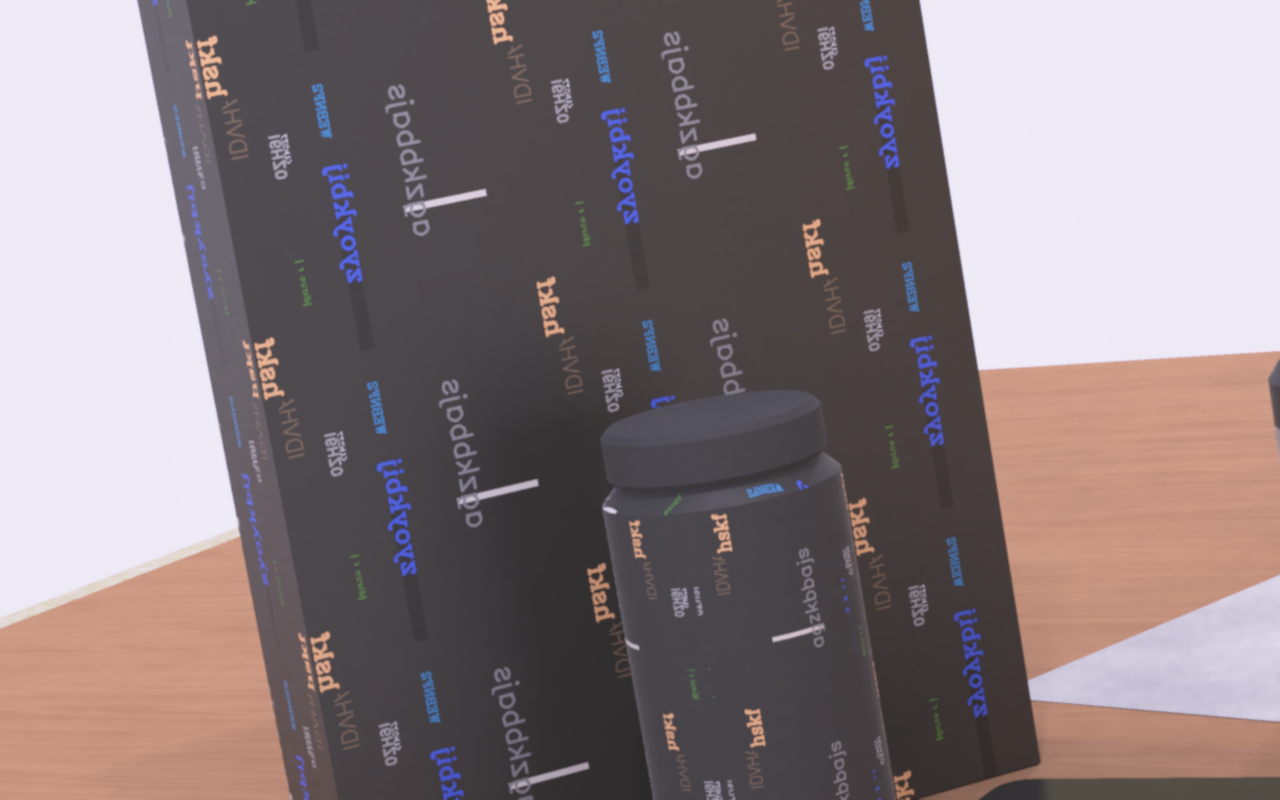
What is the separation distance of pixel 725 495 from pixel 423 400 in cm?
11.4

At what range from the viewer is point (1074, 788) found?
1.012 meters

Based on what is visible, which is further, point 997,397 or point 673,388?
point 997,397

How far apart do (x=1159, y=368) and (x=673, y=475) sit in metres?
0.864

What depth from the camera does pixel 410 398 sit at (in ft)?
3.243

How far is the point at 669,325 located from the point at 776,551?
118mm

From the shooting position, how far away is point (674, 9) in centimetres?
100.9

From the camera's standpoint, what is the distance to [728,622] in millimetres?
919

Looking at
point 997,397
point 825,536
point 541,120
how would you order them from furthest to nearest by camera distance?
point 997,397
point 541,120
point 825,536

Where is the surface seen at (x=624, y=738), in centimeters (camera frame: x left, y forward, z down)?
(0.4, 102.1, 9.8)

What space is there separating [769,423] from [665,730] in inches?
3.46

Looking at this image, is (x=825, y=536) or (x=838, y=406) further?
(x=838, y=406)

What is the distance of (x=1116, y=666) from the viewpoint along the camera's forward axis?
1174 millimetres

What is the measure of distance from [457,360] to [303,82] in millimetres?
90

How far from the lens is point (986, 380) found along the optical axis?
5.903 ft

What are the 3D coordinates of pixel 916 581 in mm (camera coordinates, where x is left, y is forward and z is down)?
(-83, 1052, 54)

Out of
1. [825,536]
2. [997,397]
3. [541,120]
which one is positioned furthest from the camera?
[997,397]

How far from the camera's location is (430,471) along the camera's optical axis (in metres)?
0.992

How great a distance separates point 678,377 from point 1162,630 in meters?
0.271

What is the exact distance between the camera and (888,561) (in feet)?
3.438

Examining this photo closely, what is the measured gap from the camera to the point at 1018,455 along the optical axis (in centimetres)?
158.1

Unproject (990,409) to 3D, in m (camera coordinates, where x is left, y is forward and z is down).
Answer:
(-0.171, 1.712, 0.005)
